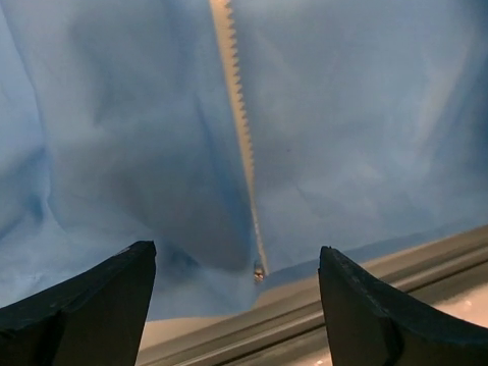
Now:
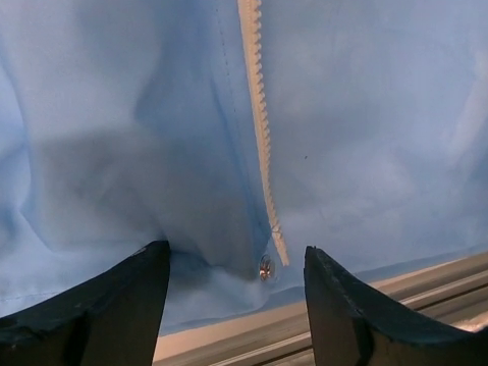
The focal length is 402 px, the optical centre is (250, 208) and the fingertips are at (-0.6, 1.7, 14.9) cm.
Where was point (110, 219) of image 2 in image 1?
[117, 213]
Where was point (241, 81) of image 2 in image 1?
[223, 97]
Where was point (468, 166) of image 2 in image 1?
[429, 156]
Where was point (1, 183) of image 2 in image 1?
[34, 175]
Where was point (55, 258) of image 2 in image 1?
[69, 244]
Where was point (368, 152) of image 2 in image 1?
[342, 148]
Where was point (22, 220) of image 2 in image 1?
[48, 209]
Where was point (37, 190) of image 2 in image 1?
[54, 185]
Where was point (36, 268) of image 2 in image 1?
[52, 252]
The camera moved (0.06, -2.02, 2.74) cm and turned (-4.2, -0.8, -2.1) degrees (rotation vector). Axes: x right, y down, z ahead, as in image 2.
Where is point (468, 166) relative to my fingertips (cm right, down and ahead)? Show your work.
Match in image 1: (429, 156)
Lens distortion: small
Without the rotation = (429, 156) rotated by (4.2, 0.8, 2.1) degrees = (440, 132)
Disparity in y = 132 - 166 = -34 px
Pixels from centre = 132 - 208 = -76 px
Depth = (focal length * move down - pixels from centre * move ahead) / disparity = (402 * (-2.02) - (-76) * 2.74) / (-34) = (-812.04 - (-208.24)) / (-34) = -603.8 / (-34) = 17.8 cm
Right of the camera = (x - centre x) * depth / focal length = (468 - 250) * 17.8 / 402 = 9.7 cm
Down from the camera = (y - centre y) * depth / focal length = (166 - 208) * 17.8 / 402 = -1.9 cm
From the fingertips = (right, down, depth) - fingertips = (9.7, -1.9, 17.8) - (-0.6, 1.7, 14.9) = (10.3, -3.6, 2.9) cm
Would closing now pinch that exact spot? no
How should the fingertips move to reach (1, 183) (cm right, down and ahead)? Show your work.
Match in image 1: (34, 175)
Lens distortion: small
Without the rotation = (34, 175) rotated by (4.2, 0.8, 2.1) degrees = (41, 138)
Disparity in y = 138 - 183 = -45 px
Pixels from centre = 138 - 208 = -70 px
Depth = (focal length * move down - pixels from centre * move ahead) / disparity = (402 * (-2.02) - (-70) * 2.74) / (-45) = (-812.04 - (-191.8)) / (-45) = -620.24 / (-45) = 13.8 cm
Right of the camera ~ -8.7 cm
Down from the camera ~ -0.9 cm
From the fingertips = (right, down, depth) - fingertips = (-8.7, -0.9, 13.8) - (-0.6, 1.7, 14.9) = (-8.1, -2.6, -1.1) cm
Would closing now pinch that exact spot? no
